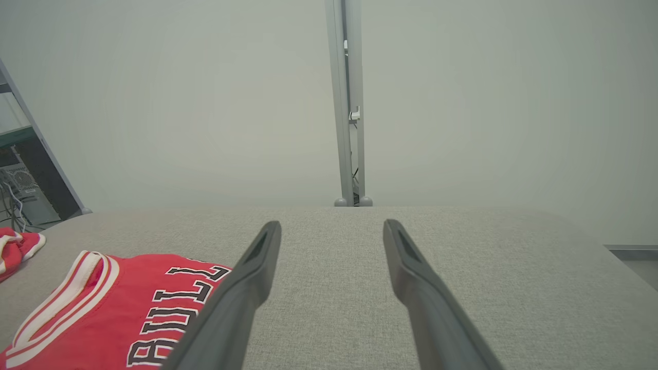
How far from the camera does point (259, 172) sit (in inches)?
30.55

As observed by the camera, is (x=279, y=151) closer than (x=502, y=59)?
No

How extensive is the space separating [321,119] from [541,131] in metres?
0.543

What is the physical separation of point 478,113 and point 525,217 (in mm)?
318

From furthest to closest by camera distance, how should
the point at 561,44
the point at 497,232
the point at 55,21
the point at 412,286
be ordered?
the point at 55,21 → the point at 561,44 → the point at 497,232 → the point at 412,286

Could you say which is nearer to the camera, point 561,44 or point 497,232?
point 497,232

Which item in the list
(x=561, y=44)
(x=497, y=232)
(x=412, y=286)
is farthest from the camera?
(x=561, y=44)

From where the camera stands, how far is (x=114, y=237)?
44.7 cm

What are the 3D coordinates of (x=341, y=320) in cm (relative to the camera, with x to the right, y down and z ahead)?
(1.2, 11.4, 25.2)

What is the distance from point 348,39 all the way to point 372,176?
0.346m

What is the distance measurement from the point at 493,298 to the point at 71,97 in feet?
3.705

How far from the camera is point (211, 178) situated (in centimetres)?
80.7

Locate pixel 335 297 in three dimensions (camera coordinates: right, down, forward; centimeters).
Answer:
(0.7, 10.0, 27.8)

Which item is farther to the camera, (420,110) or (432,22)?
(420,110)

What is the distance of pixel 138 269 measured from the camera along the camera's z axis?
29.5 cm

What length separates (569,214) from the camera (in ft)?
2.253

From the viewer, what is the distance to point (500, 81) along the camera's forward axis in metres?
0.569

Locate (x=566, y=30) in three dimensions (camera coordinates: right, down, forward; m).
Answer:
(0.499, -0.368, 0.501)

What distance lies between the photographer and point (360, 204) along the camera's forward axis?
790mm

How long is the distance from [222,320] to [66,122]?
111.0cm

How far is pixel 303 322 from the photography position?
0.832 ft

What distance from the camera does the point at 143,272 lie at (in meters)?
0.289

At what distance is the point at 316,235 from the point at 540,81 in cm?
61.6
